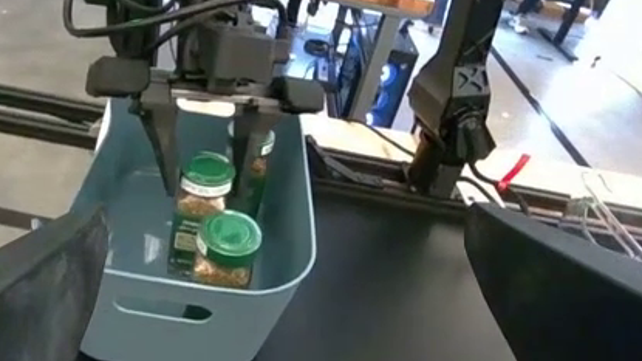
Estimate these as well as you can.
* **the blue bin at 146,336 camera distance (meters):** 0.329
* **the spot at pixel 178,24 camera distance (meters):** 0.361
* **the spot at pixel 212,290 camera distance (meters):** 0.295
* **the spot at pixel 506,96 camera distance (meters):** 3.145
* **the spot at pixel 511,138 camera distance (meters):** 2.698
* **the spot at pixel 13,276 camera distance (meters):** 0.067
